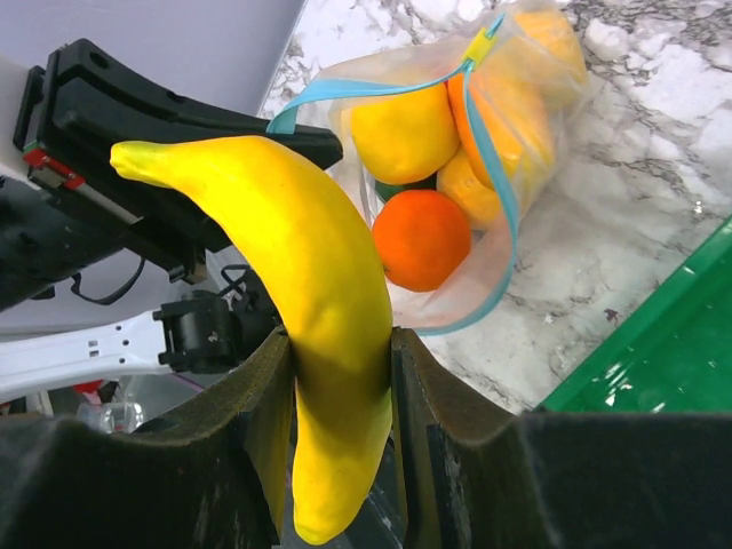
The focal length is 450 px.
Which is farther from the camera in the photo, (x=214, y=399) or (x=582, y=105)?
(x=582, y=105)

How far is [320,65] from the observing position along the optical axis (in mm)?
550

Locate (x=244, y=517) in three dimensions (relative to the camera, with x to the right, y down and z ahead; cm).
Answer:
(-2.2, 4.2, 7.8)

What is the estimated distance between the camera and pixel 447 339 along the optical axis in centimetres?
41.7

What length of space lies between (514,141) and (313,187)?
0.565ft

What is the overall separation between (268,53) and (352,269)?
0.625m

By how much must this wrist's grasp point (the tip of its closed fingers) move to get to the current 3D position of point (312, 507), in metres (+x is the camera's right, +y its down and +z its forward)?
(-0.014, 0.060, 0.006)

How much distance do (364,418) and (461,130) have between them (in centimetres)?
21.9

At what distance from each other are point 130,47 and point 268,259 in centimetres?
57.2

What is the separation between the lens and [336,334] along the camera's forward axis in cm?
12.6

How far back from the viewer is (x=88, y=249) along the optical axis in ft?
0.695

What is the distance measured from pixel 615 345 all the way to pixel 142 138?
0.271 metres

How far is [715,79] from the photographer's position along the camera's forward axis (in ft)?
0.943

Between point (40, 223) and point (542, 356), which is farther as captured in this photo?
point (542, 356)

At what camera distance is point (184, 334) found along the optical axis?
0.471 m

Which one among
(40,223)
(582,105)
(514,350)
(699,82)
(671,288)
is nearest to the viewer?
(40,223)

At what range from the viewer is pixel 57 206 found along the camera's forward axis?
0.586 feet

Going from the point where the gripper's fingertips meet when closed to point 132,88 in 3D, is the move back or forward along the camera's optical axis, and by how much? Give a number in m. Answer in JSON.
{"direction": "forward", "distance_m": 0.039}

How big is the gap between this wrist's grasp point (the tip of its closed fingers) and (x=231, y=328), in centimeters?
39.2

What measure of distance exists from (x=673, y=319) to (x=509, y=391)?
0.138m

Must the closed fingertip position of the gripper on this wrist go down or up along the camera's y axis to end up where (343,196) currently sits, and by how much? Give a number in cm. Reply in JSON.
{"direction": "up", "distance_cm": 4.3}

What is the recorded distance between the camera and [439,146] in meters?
0.301

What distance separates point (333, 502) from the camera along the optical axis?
0.500ft

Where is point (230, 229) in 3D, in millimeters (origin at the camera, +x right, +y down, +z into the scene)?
(-39, -14, 127)

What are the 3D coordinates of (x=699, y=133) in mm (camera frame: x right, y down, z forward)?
(217, -95, 292)

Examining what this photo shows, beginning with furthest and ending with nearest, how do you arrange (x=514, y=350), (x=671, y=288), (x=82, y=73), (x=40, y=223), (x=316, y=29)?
1. (x=316, y=29)
2. (x=514, y=350)
3. (x=671, y=288)
4. (x=40, y=223)
5. (x=82, y=73)

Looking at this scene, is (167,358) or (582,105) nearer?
(582,105)
